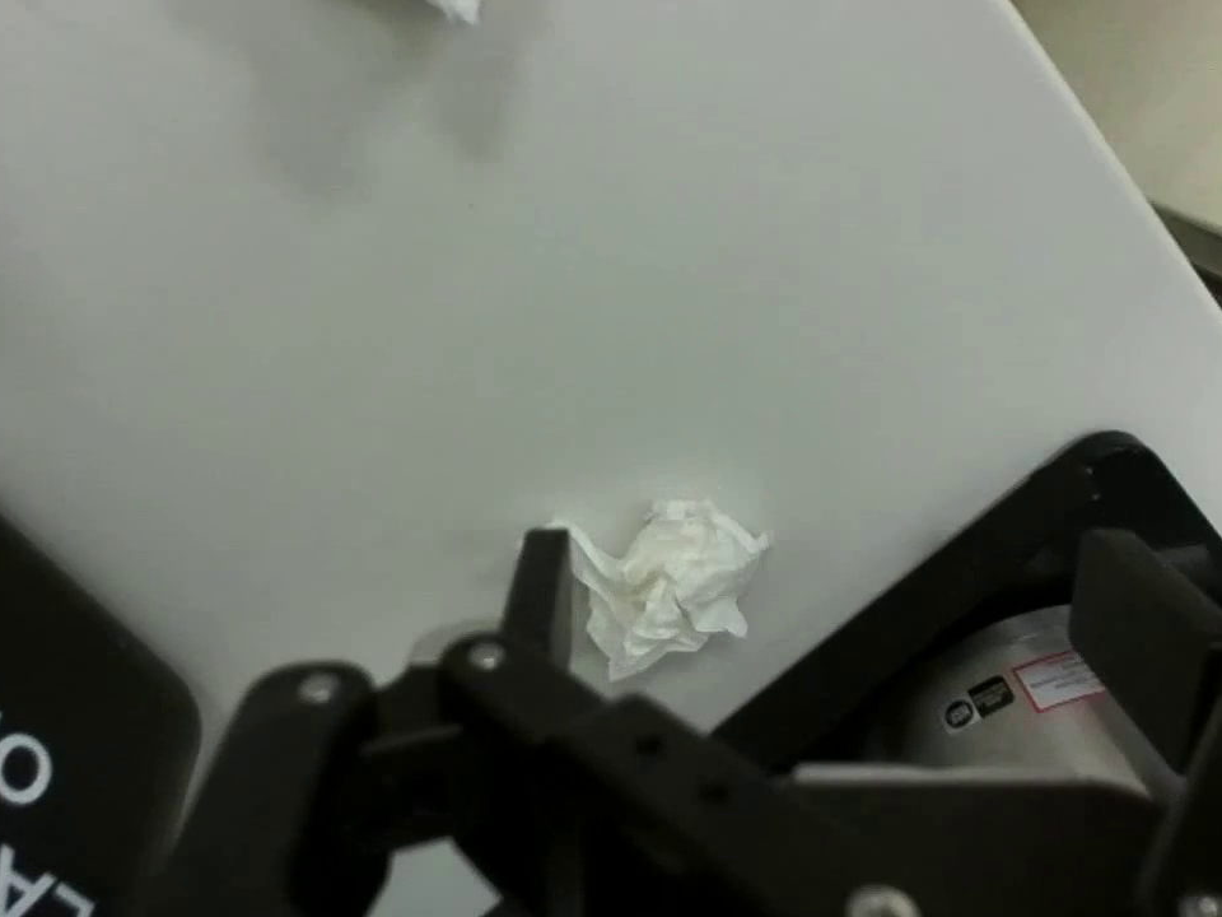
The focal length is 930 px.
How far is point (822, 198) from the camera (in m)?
0.274
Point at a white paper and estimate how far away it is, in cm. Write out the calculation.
Position in the image: (667, 587)
Edge pixels: (589, 600), (767, 549)
Span in pixels = √((767 − 589)² + (600 − 549)²) = 185 px
Actual span ≈ 6.1 cm
Distance = focal length × actual span / span in pixels = 930 × 6.1 / 185 = 30.7 cm
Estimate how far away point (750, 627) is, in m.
0.349
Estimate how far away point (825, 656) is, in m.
0.351
